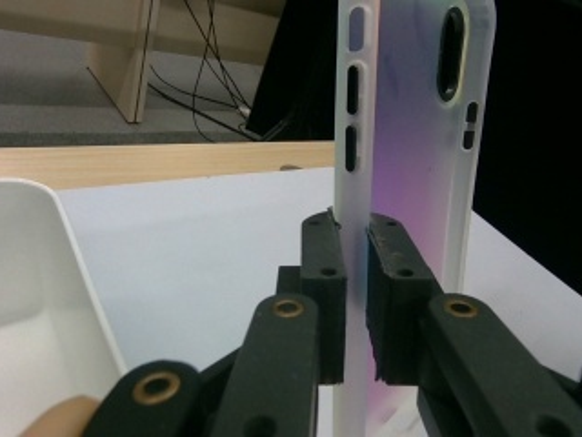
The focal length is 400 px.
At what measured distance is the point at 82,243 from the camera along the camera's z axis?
316 mm

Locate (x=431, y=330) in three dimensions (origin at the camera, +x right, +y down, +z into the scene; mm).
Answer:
(25, 20, 70)

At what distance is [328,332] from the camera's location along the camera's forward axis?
8.2 centimetres

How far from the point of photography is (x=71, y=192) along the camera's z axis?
1.170 ft

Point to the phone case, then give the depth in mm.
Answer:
[413,137], 161 mm

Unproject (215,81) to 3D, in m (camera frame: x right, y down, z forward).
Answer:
(-0.389, -0.716, 2.085)

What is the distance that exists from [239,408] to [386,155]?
12.3 cm

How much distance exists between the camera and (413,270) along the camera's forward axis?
0.080 m

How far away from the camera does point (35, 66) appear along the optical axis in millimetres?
1892

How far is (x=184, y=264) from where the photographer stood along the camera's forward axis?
1.094ft

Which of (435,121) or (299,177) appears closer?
(435,121)

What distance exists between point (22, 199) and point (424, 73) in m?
0.207

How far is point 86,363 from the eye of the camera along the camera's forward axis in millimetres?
197

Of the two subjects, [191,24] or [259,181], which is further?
[191,24]

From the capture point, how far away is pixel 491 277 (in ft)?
1.579

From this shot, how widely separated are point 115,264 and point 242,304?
0.102 m

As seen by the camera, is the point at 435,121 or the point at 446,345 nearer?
the point at 446,345

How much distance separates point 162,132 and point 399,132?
179.2 cm
